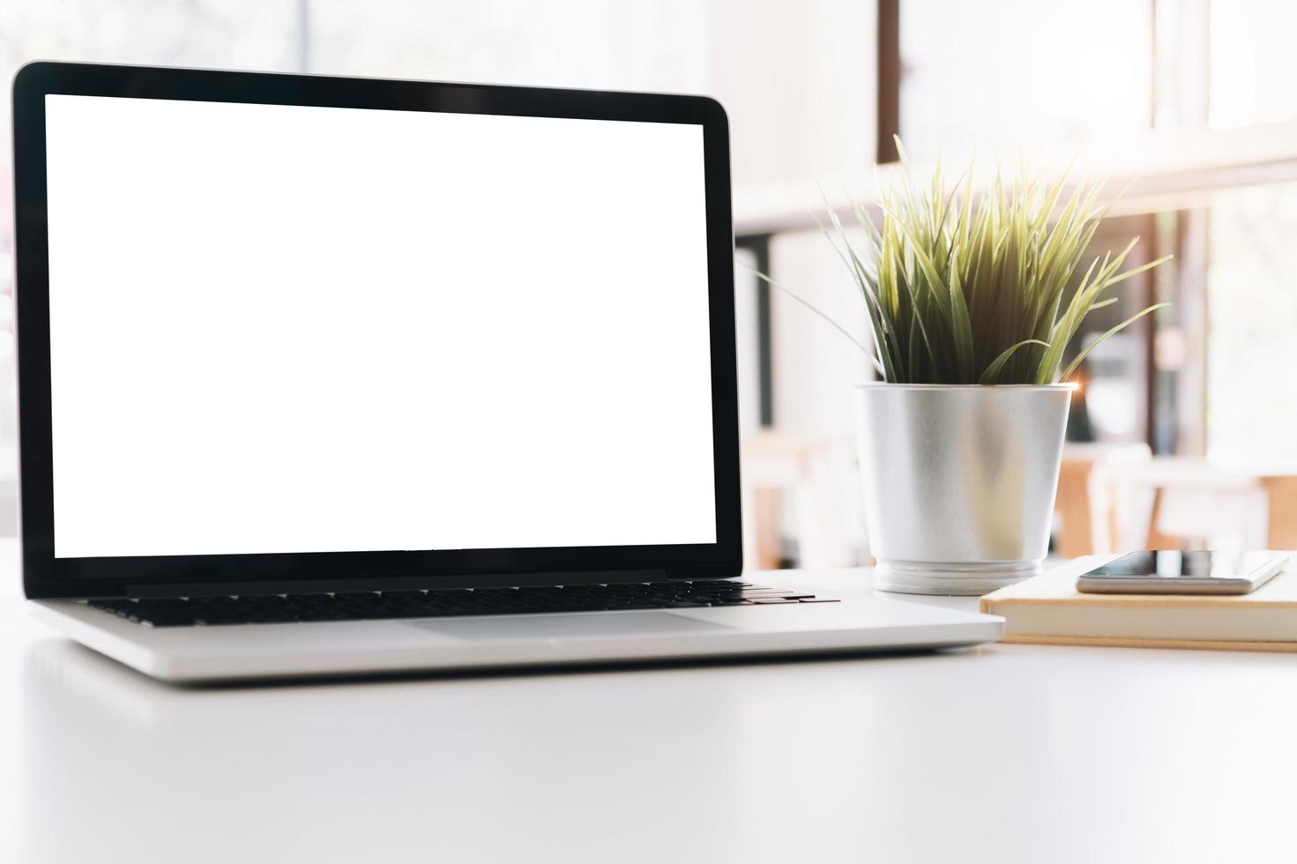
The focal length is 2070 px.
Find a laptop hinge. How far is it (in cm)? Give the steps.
Position in the image: (398, 581)
Edge pixels: (126, 589), (663, 574)
Span in the image = √((663 - 126)² + (589 - 574)²) = 537 px
Actual span ≈ 23.0 cm
Distance = focal length · actual span / span in the image = 2070 · 23.0 / 537 = 88.7 cm
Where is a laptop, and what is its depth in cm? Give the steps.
Position in the image: (387, 382)
Edge pixels: (21, 272), (1002, 623)
Span in the image = √((1002 - 21)² + (623 - 272)²) = 1042 px
Actual span ≈ 45.0 cm
Distance = focal length · actual span / span in the image = 2070 · 45.0 / 1042 = 89.4 cm
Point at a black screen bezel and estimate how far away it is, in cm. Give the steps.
Position in the image: (346, 566)
Edge pixels: (18, 316), (734, 374)
Span in the image = √((734 - 18)² + (374 - 316)²) = 718 px
Actual span ≈ 30.9 cm
Distance = focal length · actual span / span in the image = 2070 · 30.9 / 718 = 89.1 cm
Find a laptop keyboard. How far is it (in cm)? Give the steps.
Position in the image: (443, 602)
Edge pixels: (95, 607), (831, 602)
Span in the image = √((831 - 95)² + (607 - 602)²) = 736 px
Actual span ≈ 29.5 cm
Distance = focal length · actual span / span in the image = 2070 · 29.5 / 736 = 83.0 cm
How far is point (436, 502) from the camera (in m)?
0.900
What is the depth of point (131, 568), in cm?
84.9
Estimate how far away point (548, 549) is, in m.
0.907
